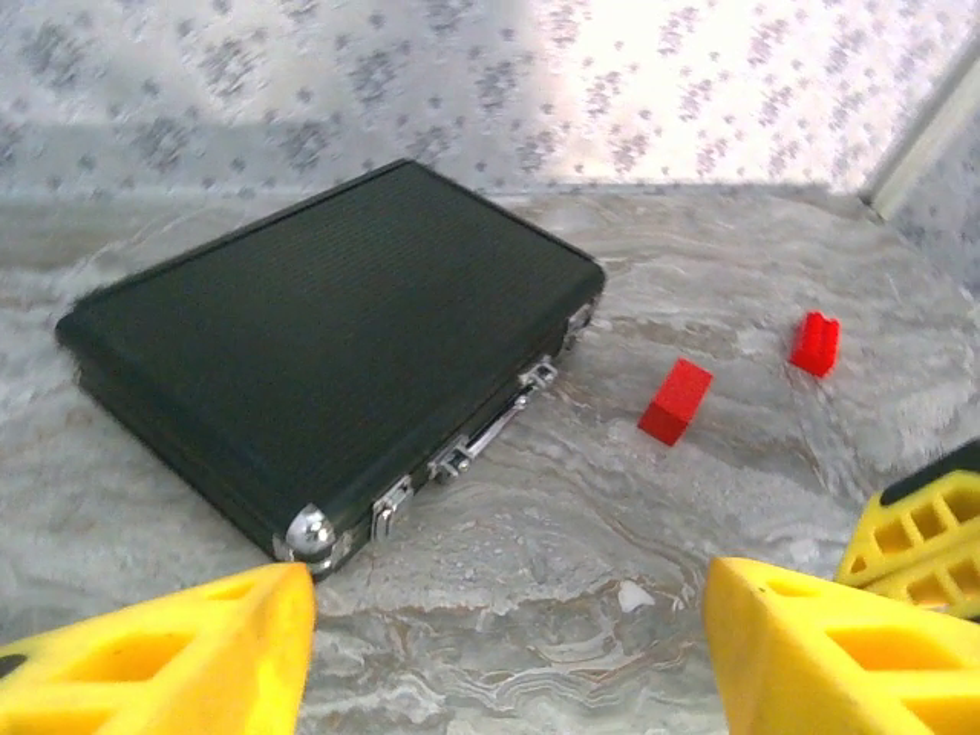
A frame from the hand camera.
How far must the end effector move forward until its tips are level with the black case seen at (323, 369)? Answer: Estimated 0.225m.
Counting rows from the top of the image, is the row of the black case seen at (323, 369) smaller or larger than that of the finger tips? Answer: The row number is smaller for the black case seen at (323, 369).
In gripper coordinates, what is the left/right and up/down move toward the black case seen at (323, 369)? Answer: Shift 0.099m left and 0.070m down.
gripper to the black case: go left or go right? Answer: Looks like left.
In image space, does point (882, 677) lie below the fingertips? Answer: Yes.
